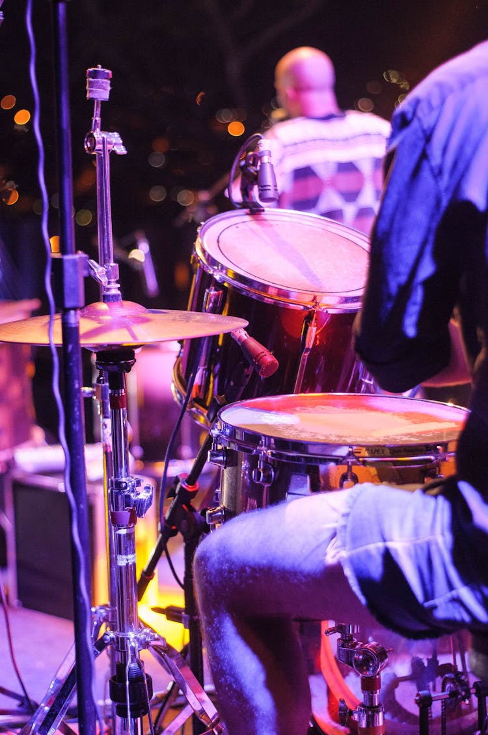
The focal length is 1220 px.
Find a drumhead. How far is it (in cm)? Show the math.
Position in the image: (341, 424)
Endpoints: (217, 424), (462, 426)
Apparent size = sqrt((462 - 217)^2 + (426 - 424)^2) = 245 px
Physical size: about 35.6 cm
Depth = focal length * physical size / apparent size = 1220 * 35.6 / 245 = 177.3 cm
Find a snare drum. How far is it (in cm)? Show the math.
Position in the image: (329, 446)
Endpoints: (212, 459), (461, 426)
Apparent size = sqrt((461 - 212)^2 + (459 - 426)^2) = 251 px
Physical size: about 35.3 cm
Depth = focal length * physical size / apparent size = 1220 * 35.3 / 251 = 171.6 cm
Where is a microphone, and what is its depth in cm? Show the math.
Position in the image: (266, 174)
Endpoints: (262, 138), (269, 200)
Apparent size = sqrt((269 - 262)^2 + (200 - 138)^2) = 62 px
Physical size: about 11.2 cm
Depth = focal length * physical size / apparent size = 1220 * 11.2 / 62 = 220.4 cm
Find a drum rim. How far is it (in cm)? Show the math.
Position in the image: (335, 448)
Endpoints: (211, 432), (456, 437)
Apparent size = sqrt((456 - 211)^2 + (437 - 432)^2) = 245 px
Physical size: about 33.1 cm
Depth = focal length * physical size / apparent size = 1220 * 33.1 / 245 = 164.8 cm
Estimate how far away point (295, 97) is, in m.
3.098
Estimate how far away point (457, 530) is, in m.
1.414
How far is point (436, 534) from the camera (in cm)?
142.1
